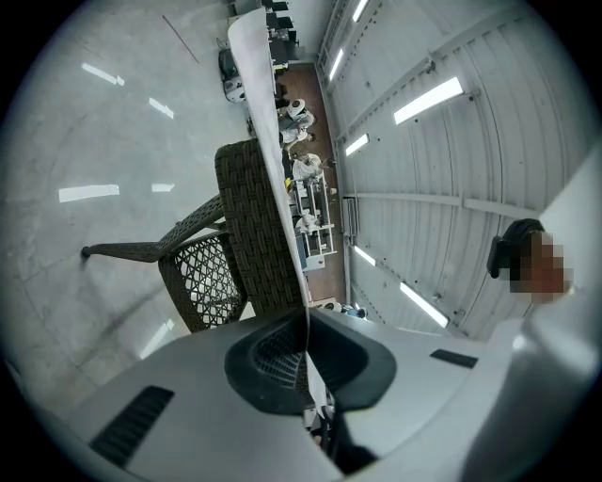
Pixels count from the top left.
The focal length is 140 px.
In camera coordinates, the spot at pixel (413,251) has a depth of 2483 mm.
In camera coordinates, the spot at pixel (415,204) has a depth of 2262 mm.
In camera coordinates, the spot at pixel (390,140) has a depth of 2409 mm.
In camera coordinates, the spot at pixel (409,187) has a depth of 2287 mm.
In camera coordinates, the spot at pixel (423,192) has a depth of 1974 mm.
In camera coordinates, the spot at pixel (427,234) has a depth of 2081 mm.
